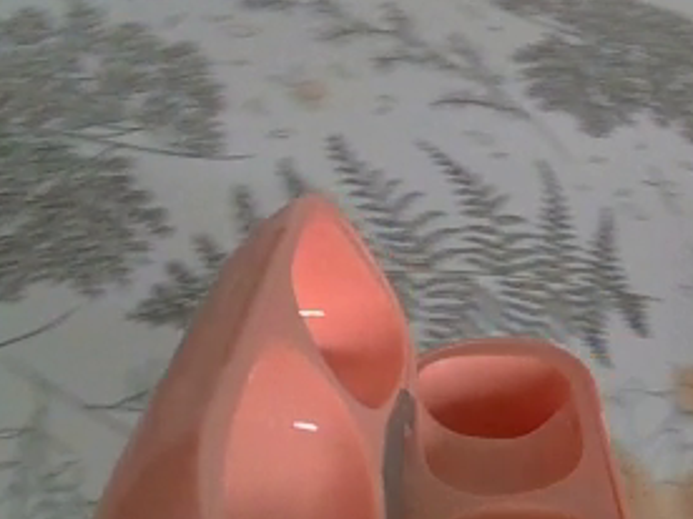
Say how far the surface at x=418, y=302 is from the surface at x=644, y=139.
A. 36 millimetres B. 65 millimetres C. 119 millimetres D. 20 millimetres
C. 119 millimetres
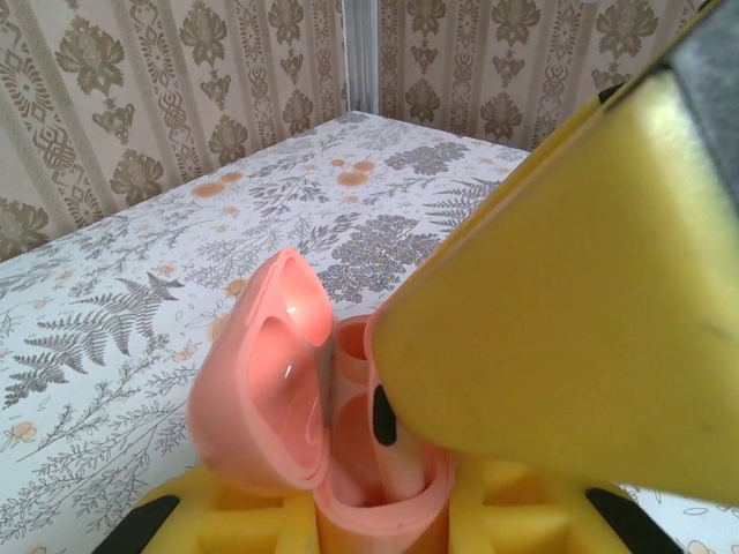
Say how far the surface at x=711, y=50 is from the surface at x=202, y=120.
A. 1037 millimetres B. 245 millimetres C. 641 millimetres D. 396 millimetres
C. 641 millimetres
